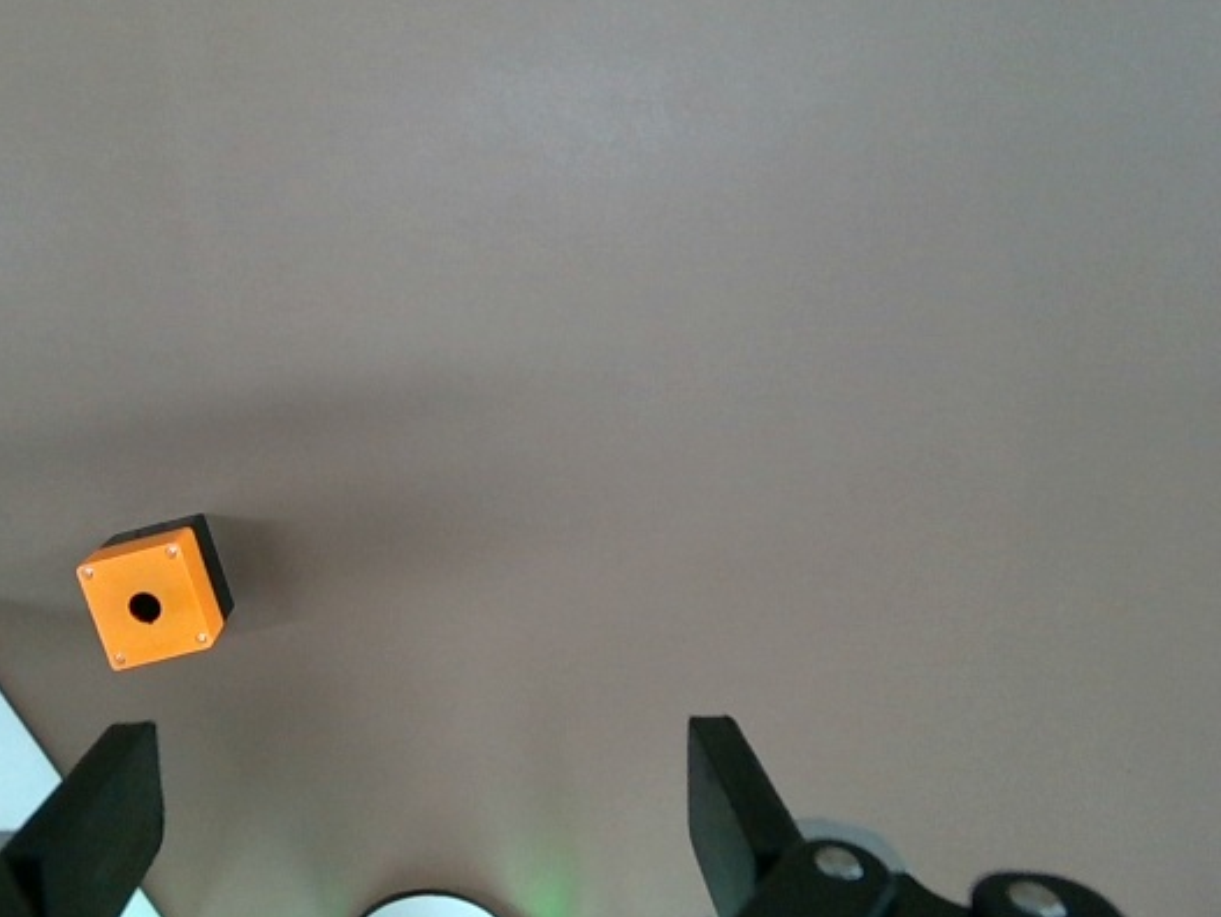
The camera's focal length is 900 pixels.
**Is the orange box's width under 20 cm? Write 1 for yes and 0 for no.**
1

